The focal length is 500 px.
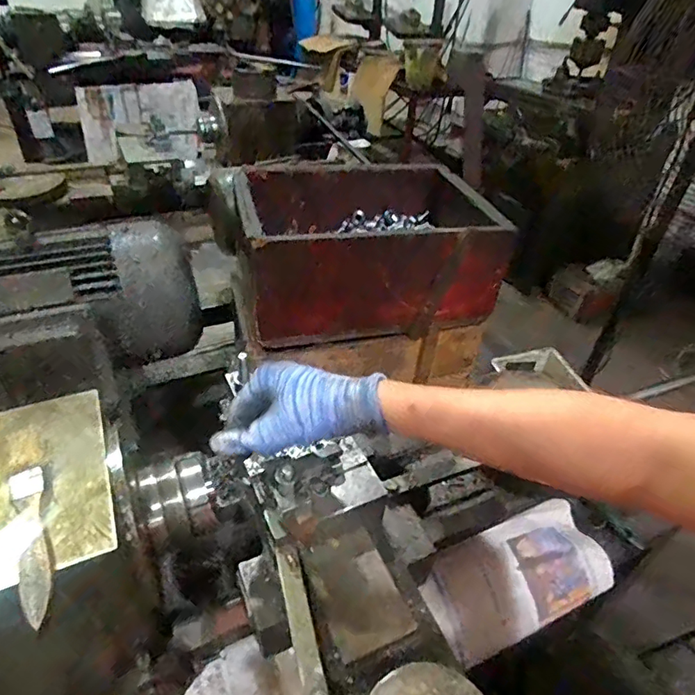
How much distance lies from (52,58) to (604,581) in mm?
2860

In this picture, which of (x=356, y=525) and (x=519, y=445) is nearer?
(x=519, y=445)

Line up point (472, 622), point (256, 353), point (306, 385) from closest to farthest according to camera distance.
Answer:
1. point (306, 385)
2. point (472, 622)
3. point (256, 353)

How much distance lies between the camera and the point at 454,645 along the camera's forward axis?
550mm

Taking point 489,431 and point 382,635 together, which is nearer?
point 489,431

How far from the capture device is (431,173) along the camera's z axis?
80.2 centimetres

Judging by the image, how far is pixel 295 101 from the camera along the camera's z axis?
125.8cm

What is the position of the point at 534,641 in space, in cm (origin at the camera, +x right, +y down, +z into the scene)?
(21.1, 33.3, 57.0)

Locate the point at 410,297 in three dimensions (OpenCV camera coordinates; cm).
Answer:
(8.6, -6.9, 68.7)

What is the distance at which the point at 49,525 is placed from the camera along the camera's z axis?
0.321 meters

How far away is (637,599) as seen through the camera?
4.099 ft

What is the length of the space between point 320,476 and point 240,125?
1056mm

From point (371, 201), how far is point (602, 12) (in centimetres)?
184.5

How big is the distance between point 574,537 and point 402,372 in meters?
0.311

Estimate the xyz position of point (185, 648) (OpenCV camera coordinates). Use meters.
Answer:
(-0.138, 0.256, 0.429)

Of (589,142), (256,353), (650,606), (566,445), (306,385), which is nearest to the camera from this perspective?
(566,445)

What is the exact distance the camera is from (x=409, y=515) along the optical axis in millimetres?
522

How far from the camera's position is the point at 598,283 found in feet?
7.814

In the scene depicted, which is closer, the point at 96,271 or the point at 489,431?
the point at 489,431

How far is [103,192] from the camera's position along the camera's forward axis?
119.7 cm

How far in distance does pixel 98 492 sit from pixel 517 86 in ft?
8.674

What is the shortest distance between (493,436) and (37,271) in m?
0.535

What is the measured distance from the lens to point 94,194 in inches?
46.92
